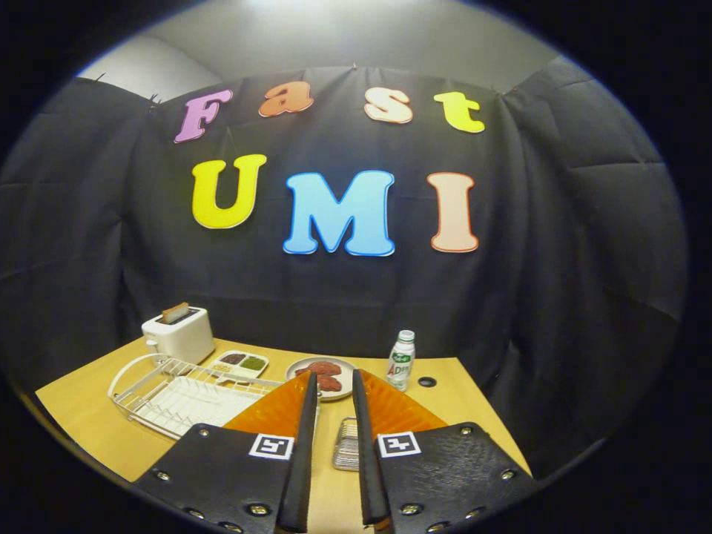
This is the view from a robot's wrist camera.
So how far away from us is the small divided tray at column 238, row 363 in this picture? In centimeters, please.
59.3
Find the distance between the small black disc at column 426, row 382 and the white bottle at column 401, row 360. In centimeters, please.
17.5
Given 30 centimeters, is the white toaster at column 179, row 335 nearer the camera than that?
Nope
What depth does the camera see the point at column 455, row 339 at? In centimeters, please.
75.5
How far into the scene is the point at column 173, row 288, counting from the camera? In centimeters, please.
77.1
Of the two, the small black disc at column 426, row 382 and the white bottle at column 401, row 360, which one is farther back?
small black disc
